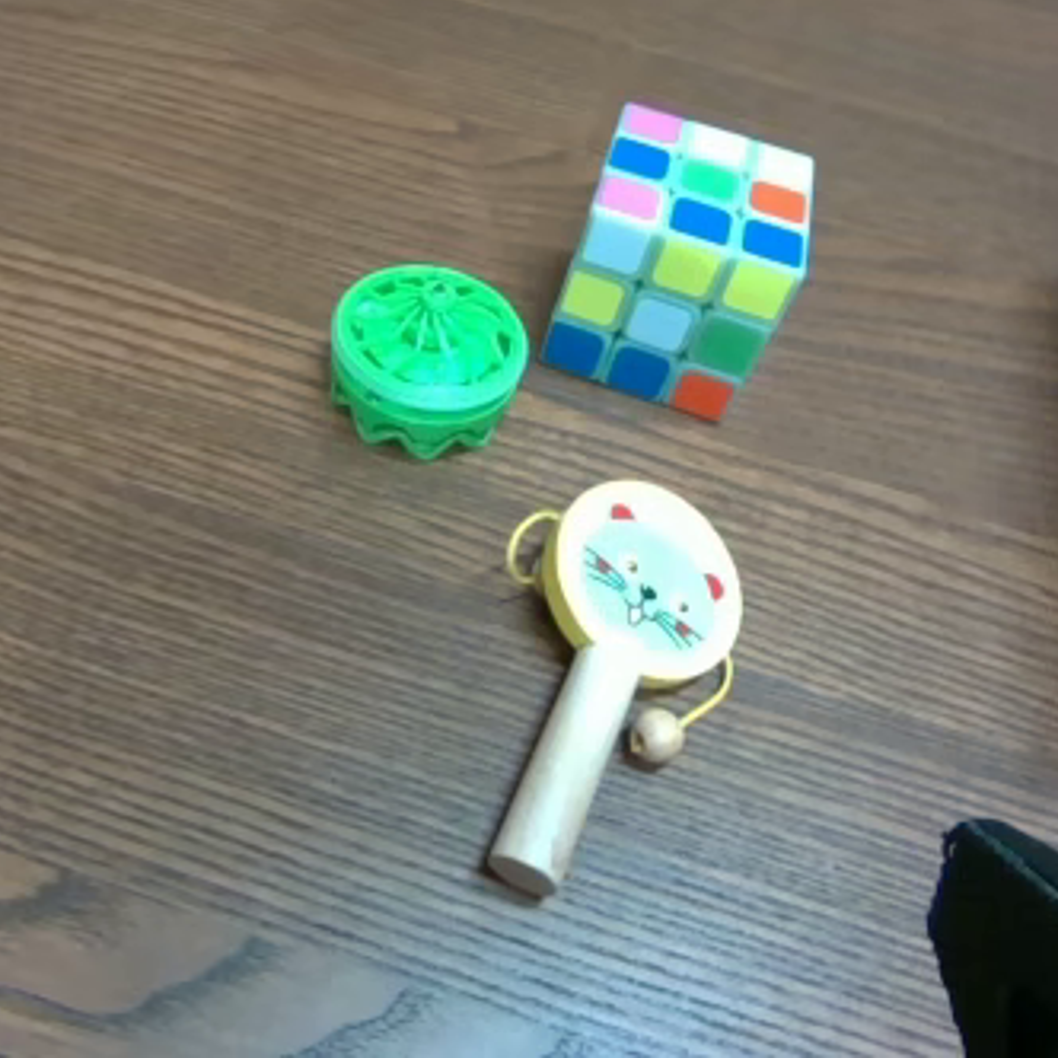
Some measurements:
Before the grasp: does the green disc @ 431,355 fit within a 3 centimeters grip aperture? no
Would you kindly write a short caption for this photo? Three playful objects rest on a wood-grain surface.
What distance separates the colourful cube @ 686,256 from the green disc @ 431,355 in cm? 6.9
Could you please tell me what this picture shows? It shows a wooden rattle drum with an animal face, a round green plastic object and a colourful puzzle cube on a brown wood-grain surface.
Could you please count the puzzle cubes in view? There is one puzzle cube in view.
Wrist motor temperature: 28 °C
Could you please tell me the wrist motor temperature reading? The wrist motor temperature is 28 °C.
